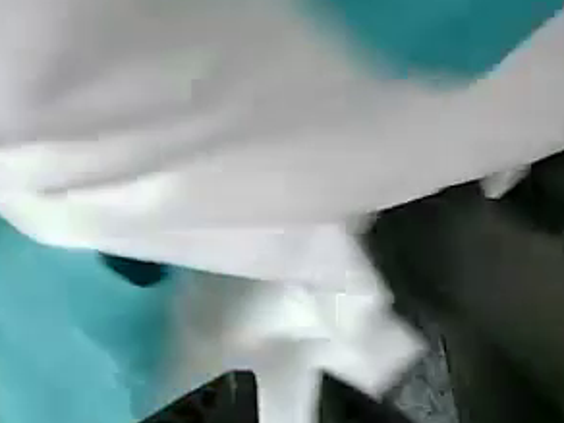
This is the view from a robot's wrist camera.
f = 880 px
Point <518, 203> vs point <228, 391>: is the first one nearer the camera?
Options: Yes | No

No

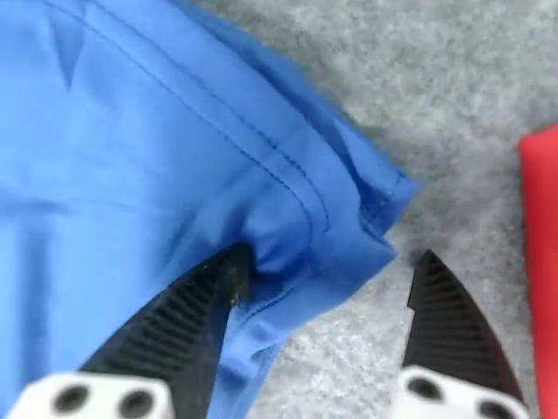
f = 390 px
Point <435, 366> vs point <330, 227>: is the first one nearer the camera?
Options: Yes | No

Yes

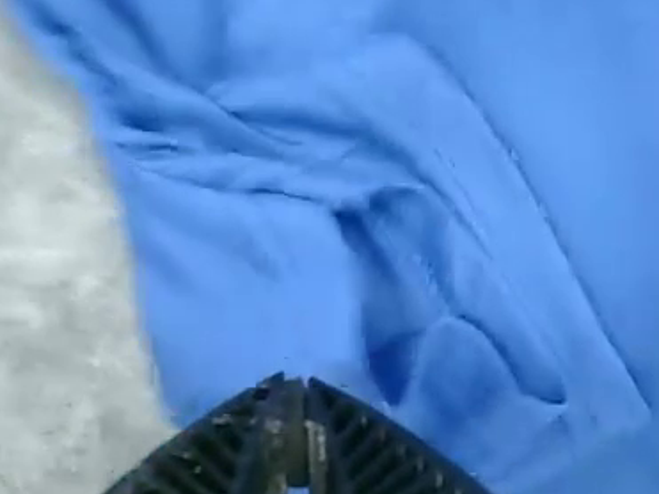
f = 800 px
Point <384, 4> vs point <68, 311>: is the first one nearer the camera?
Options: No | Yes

Yes

